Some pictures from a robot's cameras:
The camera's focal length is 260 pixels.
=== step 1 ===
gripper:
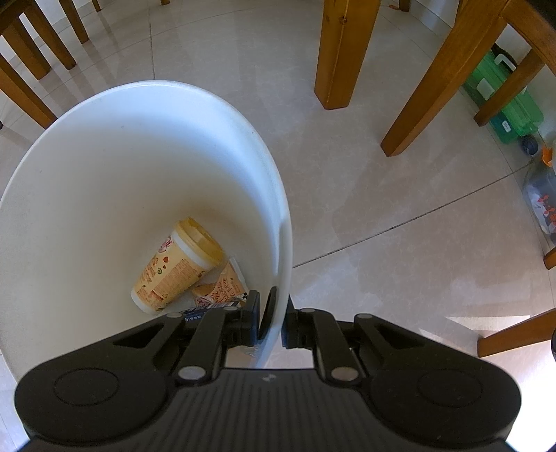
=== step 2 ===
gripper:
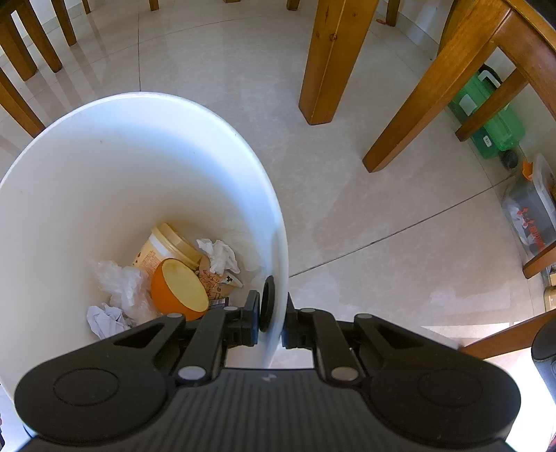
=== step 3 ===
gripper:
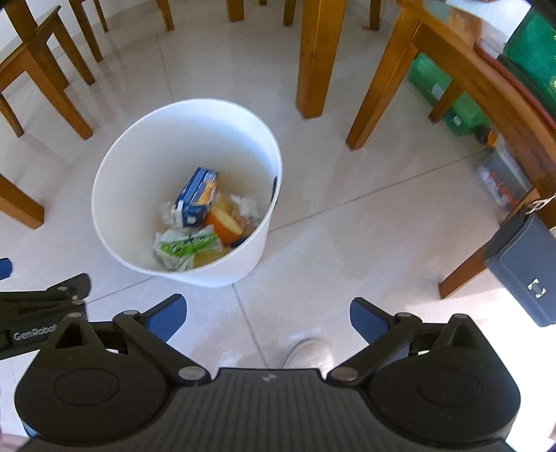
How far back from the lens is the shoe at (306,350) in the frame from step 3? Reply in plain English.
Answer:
Somewhere near 17.2 in.
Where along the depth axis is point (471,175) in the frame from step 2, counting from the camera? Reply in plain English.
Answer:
20.4 in or so.
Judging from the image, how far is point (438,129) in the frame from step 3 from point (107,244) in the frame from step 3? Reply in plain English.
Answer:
Around 36.0 in.
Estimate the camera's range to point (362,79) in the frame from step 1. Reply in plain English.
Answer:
17.7 in or so.
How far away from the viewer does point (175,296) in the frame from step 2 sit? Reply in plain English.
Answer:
Maybe 9.7 in.
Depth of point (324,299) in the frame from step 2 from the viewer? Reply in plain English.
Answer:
I'd say 14.3 in.
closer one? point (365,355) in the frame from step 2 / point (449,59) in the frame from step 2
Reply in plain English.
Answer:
Point (365,355) in the frame from step 2, I think.
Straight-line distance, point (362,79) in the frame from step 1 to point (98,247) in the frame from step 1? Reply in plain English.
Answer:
Close to 21.7 in.
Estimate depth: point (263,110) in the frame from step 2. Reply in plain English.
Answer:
Depth: 17.3 in.
